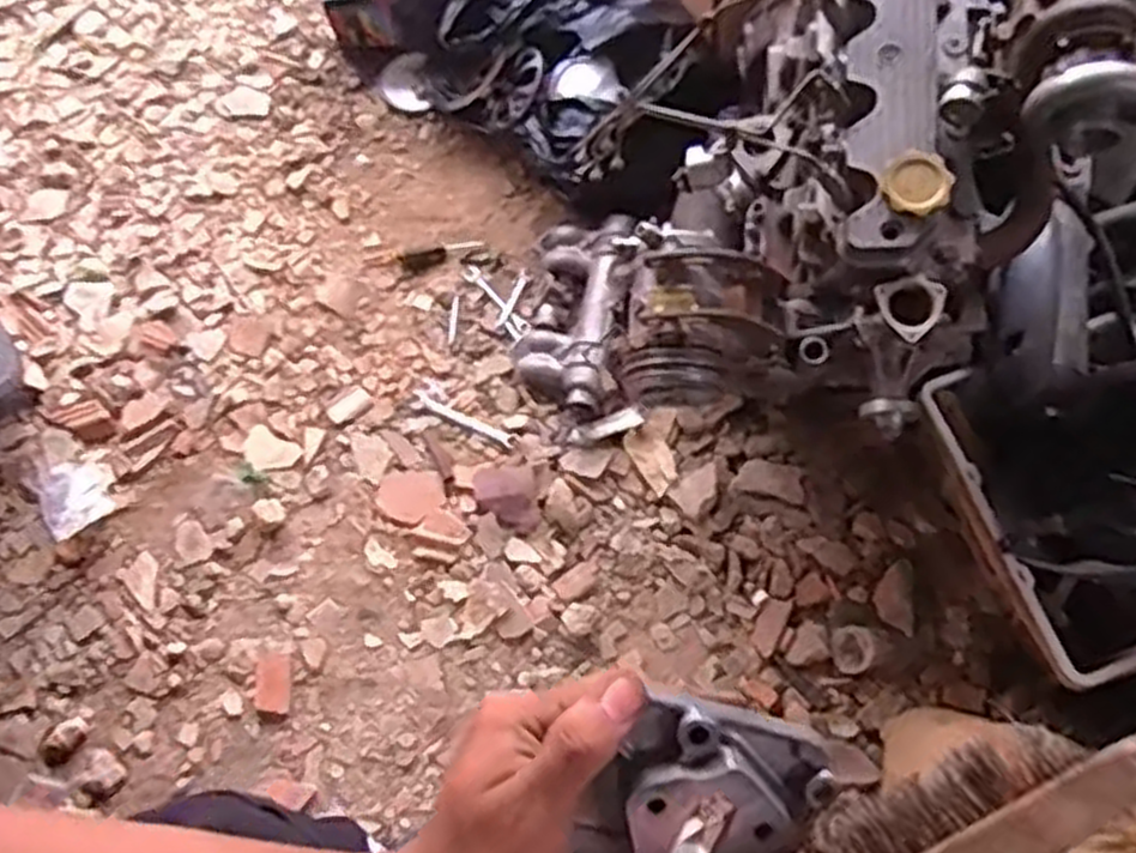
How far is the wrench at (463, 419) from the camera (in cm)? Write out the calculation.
Opposite edges: (415, 396), (512, 445)
Actual span across the line of sight ≈ 18.6 cm
Span in the image = √((512 − 415)² + (445 − 396)²) = 109 px
Focal length ≈ 940 px
Distance = focal length × actual span / span in the image = 940 × 18.6 / 109 = 160.4 cm
